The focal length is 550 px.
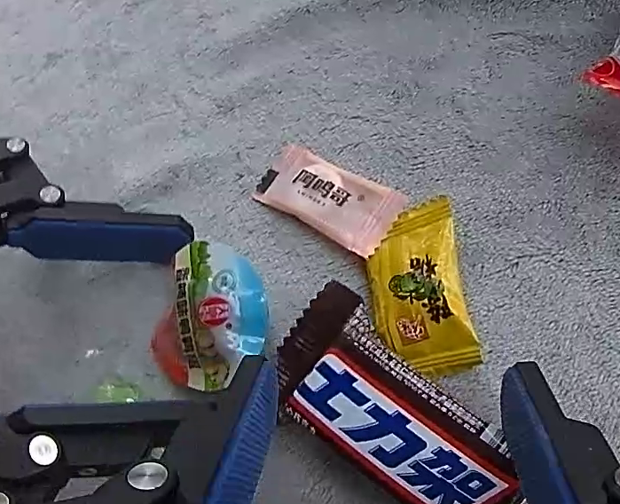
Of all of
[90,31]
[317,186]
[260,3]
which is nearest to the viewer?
[317,186]

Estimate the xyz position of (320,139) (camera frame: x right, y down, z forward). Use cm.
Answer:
(0.3, -3.6, 17.2)

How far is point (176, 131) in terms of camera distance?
196 millimetres

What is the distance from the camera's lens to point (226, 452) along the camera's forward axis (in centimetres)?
8.1

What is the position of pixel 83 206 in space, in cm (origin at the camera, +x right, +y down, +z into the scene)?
(-7.2, -1.4, 16.2)

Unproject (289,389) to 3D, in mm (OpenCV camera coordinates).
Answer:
(-5, 33, 131)

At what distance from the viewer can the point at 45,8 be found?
27.2 centimetres

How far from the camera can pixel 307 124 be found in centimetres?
17.6

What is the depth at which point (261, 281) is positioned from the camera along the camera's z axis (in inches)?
5.82

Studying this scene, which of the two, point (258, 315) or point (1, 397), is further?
point (1, 397)

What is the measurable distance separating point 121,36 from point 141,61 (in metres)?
0.027

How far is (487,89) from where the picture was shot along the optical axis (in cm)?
15.9

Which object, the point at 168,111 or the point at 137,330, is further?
the point at 168,111

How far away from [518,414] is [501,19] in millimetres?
134

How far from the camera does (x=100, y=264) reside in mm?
187

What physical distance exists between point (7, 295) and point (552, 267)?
20.1 centimetres

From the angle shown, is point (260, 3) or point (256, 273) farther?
point (260, 3)

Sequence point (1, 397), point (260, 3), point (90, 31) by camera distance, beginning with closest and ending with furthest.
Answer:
point (1, 397) < point (260, 3) < point (90, 31)

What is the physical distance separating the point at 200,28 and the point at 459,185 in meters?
0.131

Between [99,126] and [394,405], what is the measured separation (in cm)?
16.7

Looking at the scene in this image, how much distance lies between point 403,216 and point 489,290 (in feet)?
0.103

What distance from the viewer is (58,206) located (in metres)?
0.158

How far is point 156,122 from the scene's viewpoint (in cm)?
20.1
